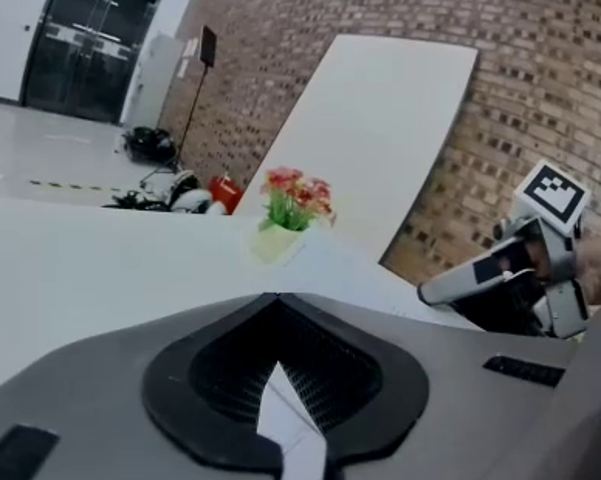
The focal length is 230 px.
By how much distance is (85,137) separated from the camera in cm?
233.3

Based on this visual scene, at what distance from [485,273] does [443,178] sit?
1045mm

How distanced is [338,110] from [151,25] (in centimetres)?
455.2

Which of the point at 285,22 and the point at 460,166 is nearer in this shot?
the point at 460,166

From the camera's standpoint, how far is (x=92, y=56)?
230.2 cm

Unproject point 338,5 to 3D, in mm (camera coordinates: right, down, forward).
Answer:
(335, -1658, 1156)

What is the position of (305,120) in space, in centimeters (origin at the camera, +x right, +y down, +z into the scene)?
(4.3, -68.8, 123.3)

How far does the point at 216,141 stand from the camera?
6.956ft

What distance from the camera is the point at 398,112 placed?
37.86 inches

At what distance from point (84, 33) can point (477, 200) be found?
5580 mm

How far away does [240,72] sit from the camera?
6.023ft

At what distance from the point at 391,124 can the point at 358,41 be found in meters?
0.664

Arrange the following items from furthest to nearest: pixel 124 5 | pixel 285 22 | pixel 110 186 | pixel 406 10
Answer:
pixel 124 5
pixel 110 186
pixel 285 22
pixel 406 10

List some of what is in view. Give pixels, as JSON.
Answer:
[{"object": "thin white page", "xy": [296, 452]}]

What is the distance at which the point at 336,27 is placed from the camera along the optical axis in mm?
1201

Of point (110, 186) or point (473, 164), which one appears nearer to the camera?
point (473, 164)

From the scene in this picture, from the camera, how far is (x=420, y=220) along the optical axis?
3.703 ft

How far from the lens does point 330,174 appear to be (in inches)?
44.38
